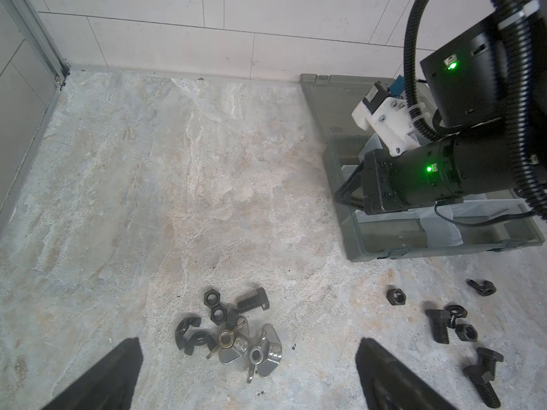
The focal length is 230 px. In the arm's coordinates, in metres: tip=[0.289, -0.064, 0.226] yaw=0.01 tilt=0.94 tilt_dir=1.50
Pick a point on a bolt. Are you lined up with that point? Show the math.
Bolt: at (258, 301)
Where the gripper would land if it went straight down: (229, 346)
Offset right in the picture ~ 0.035 m
Offset up in the picture ~ 0.049 m
Picture right, in the arm's axes = (cos(yaw), sin(yaw)) = (cos(0.01), sin(0.01)) = (1.000, 0.010)
Picture up, in the arm's axes = (-sin(yaw), cos(yaw)) = (-0.010, 1.000)
Move = offset right * picture right + offset up * picture up = 0.035 * (1.000, 0.010) + 0.049 * (-0.010, 1.000) = (0.035, 0.049) m
Goal = tip + move = (0.289, -0.064) + (0.035, 0.049) = (0.324, -0.015) m
Distance to move = sqrt(0.035**2 + 0.049**2) = 0.060 m
Lined up (within 0.02 m)? 0.060 >= 0.02, so no
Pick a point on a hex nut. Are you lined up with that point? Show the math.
Hex nut: at (395, 294)
Where the gripper would land if it went straight down: (229, 346)
Offset right in the picture ~ 0.240 m
Offset up in the picture ~ 0.060 m
Picture right, in the arm's axes = (cos(yaw), sin(yaw)) = (cos(0.01), sin(0.01)) = (1.000, 0.010)
Picture up, in the arm's axes = (-sin(yaw), cos(yaw)) = (-0.010, 1.000)
Move = offset right * picture right + offset up * picture up = 0.240 * (1.000, 0.010) + 0.060 * (-0.010, 1.000) = (0.239, 0.062) m
Goal = tip + move = (0.289, -0.064) + (0.239, 0.062) = (0.528, -0.002) m
Distance to move = sqrt(0.239**2 + 0.062**2) = 0.247 m
Lined up (within 0.02 m)? 0.247 >= 0.02, so no
